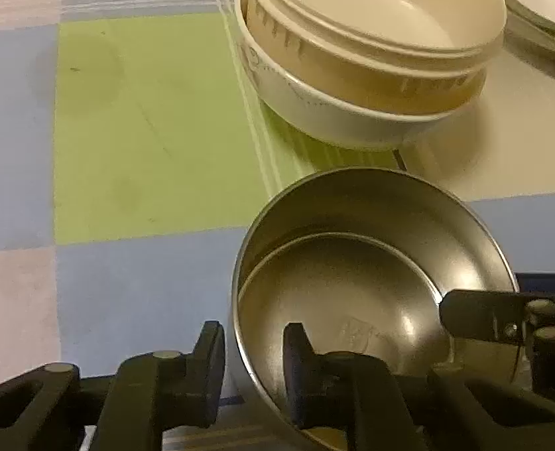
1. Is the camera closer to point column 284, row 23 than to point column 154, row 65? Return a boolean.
True
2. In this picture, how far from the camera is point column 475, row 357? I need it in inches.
7.3
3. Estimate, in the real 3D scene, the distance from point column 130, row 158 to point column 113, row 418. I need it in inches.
6.9
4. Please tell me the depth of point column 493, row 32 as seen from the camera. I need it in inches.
7.3
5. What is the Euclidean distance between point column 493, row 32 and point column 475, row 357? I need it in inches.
5.3
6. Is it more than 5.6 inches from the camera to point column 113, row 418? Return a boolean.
False
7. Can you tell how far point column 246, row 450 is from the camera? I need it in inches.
7.1
